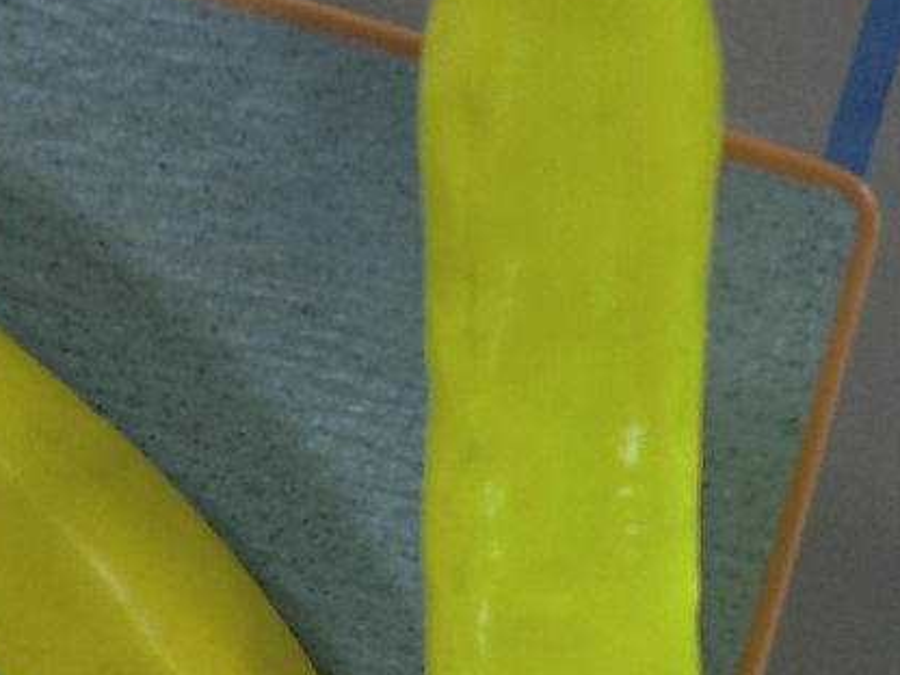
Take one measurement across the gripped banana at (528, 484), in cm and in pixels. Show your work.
Physical span ≈ 3.3 cm
Edge pixels: (427, 484), (697, 484)
Apparent span = 697 - 427 = 270 px
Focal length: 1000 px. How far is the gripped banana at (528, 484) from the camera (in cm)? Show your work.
Depth = focal length * physical span / apparent span = 1000 * 3.3 / 270 = 12.2 cm
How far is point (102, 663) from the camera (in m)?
0.154
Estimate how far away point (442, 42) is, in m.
0.119
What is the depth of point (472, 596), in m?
0.121
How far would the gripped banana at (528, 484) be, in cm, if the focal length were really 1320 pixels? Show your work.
Depth = focal length * physical span / apparent span = 1320 * 3.3 / 270 = 16.1 cm
